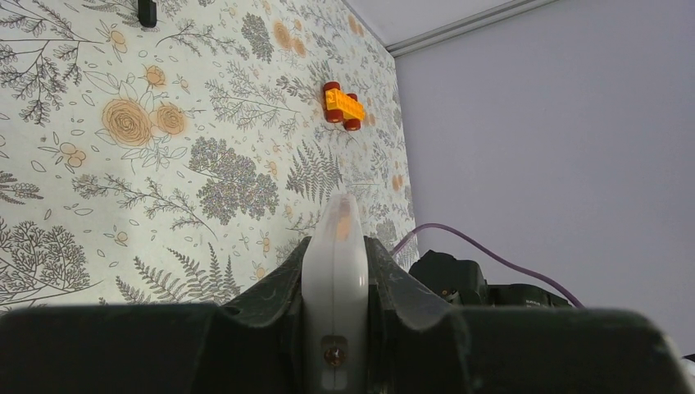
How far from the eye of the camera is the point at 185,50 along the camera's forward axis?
34.8 cm

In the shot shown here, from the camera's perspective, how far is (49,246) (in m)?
0.228

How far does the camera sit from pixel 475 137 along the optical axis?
0.881m

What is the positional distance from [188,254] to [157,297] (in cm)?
4.5

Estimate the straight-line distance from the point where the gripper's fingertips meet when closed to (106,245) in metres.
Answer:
0.209

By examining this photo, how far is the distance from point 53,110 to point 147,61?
9.4cm

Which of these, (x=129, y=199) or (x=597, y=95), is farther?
(x=597, y=95)

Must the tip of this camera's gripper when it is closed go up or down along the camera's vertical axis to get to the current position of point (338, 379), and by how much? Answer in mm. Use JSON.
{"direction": "down", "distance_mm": 25}

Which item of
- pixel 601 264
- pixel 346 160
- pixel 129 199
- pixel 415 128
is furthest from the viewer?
pixel 415 128

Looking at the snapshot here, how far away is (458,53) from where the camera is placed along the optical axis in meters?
0.909

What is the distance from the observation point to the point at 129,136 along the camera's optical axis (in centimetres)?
28.4

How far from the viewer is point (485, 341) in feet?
0.119

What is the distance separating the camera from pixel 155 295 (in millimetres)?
284

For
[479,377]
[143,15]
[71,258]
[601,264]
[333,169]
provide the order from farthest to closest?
1. [601,264]
2. [333,169]
3. [143,15]
4. [71,258]
5. [479,377]

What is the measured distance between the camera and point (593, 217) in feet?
2.475

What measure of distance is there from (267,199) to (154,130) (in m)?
0.150

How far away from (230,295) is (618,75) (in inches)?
34.55

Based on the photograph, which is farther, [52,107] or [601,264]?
[601,264]

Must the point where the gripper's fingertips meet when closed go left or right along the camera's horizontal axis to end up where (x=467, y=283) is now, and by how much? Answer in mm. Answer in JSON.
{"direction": "right", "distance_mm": 112}

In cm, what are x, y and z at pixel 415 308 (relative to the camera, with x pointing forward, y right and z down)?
(8.0, 1.5, 2.4)

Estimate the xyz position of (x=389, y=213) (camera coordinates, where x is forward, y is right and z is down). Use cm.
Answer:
(76.9, 8.8, 2.7)

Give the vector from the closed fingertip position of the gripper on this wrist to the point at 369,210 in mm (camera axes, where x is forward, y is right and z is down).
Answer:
(524, 40, 0)

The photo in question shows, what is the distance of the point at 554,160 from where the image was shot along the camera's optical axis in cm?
79.6

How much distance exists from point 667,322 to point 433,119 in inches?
25.79

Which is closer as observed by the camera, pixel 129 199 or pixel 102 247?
pixel 102 247

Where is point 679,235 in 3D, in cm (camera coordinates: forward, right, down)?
(68.7, 65.0, 6.8)

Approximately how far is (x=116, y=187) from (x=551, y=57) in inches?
35.48
